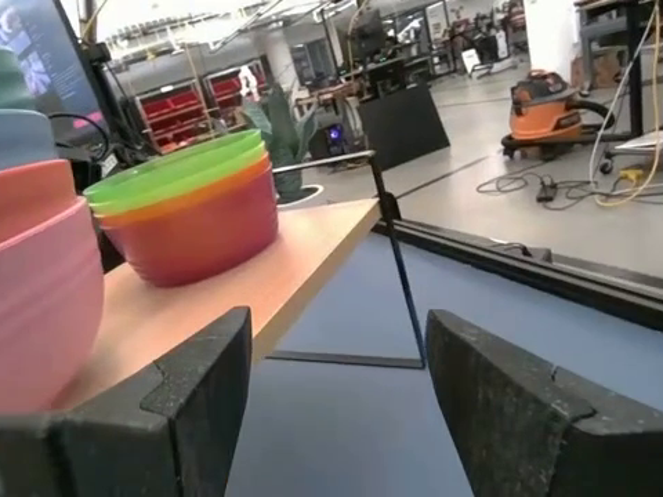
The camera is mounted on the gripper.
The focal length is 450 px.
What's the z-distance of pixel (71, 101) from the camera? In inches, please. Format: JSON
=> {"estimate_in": 40.1}
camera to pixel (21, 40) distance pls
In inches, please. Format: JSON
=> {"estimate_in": 40.4}
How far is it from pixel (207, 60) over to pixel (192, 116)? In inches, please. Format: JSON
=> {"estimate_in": 27.1}
